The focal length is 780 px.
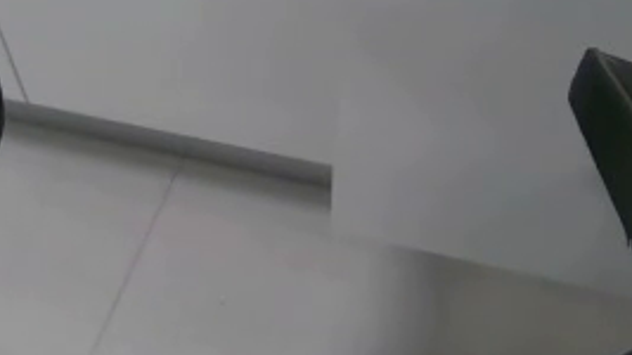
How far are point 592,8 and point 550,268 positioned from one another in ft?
0.595

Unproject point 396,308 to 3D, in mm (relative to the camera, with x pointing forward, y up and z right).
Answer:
(785, -126, 74)

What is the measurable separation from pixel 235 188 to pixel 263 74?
0.211 m

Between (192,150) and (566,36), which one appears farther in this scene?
(192,150)

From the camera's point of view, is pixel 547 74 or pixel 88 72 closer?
pixel 547 74

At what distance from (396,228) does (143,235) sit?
1.434 ft

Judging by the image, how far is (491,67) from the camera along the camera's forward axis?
34.7 cm

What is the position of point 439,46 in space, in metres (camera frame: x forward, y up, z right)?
(0.344, 0.058, 0.052)

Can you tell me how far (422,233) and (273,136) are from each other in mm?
314

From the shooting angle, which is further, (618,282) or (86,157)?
(86,157)

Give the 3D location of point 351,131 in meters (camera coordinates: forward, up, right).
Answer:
(0.401, 0.024, 0.016)

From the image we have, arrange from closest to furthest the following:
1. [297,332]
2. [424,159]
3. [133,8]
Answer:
[424,159] → [133,8] → [297,332]

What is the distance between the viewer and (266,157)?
0.856 metres

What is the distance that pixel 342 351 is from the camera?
2.487 ft

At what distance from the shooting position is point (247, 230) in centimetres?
83.2

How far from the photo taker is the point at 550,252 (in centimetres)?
44.0

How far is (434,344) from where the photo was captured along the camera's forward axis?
0.765 metres

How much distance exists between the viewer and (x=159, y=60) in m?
0.703

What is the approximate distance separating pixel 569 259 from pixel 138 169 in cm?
55.8

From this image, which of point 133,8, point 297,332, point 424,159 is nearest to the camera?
point 424,159

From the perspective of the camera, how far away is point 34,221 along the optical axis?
836 mm

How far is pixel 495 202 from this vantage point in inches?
16.44

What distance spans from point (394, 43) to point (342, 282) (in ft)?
1.570
